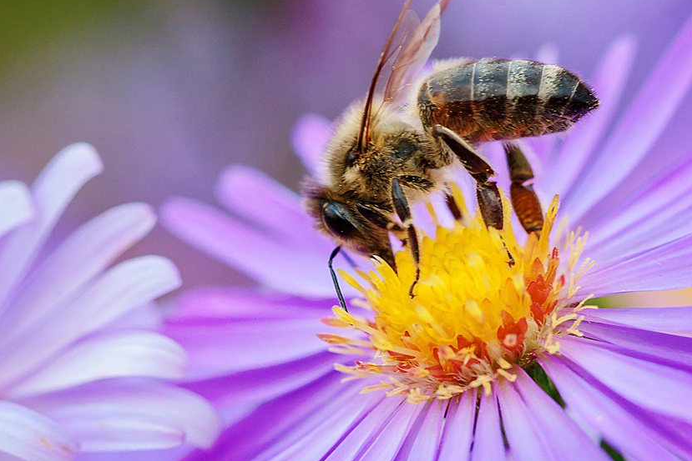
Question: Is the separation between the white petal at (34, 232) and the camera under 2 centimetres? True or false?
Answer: false

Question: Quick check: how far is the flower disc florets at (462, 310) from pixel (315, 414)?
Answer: roughly 0.8 centimetres

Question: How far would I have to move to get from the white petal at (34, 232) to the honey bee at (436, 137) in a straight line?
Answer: roughly 1.8 centimetres

